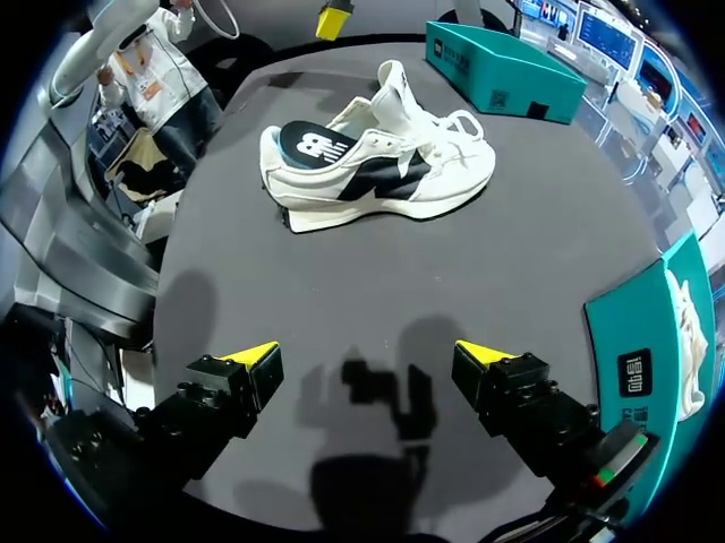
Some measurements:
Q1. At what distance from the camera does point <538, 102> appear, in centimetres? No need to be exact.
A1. 33

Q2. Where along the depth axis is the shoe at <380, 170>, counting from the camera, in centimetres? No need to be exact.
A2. 23

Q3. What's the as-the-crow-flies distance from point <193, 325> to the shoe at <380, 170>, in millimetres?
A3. 302

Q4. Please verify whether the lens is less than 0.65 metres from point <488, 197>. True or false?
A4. true

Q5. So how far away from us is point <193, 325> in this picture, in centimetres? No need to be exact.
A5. 25

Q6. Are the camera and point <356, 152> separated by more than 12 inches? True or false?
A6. false

